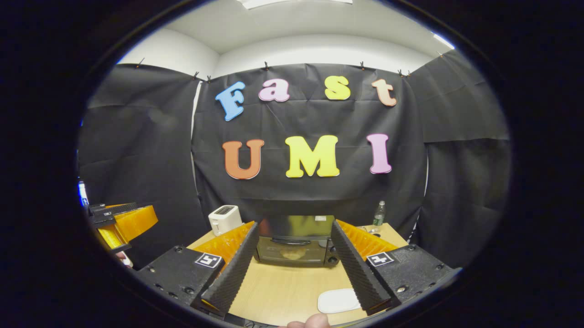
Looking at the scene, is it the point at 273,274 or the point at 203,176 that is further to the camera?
the point at 203,176

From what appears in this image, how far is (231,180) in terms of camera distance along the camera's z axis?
930mm

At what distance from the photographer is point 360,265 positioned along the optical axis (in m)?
0.061

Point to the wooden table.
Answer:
(283, 291)

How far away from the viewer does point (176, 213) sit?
70.2 cm

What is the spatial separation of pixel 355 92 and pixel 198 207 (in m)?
1.515

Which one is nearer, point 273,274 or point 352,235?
point 352,235

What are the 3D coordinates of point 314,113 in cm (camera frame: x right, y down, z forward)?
(15.4, -43.2, 94.0)

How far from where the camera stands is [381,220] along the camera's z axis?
694 mm

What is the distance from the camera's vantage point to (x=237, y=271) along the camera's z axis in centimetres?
6.8

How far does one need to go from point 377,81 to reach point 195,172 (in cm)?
165.4

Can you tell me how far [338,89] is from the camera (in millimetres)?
900

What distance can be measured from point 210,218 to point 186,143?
0.592 metres

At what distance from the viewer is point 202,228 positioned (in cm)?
86.5

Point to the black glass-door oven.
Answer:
[295,248]

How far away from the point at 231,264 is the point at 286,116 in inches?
39.42

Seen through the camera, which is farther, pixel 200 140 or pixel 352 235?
pixel 200 140

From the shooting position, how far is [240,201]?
957 mm

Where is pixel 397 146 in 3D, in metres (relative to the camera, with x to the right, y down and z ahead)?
(0.758, -0.177, 0.845)
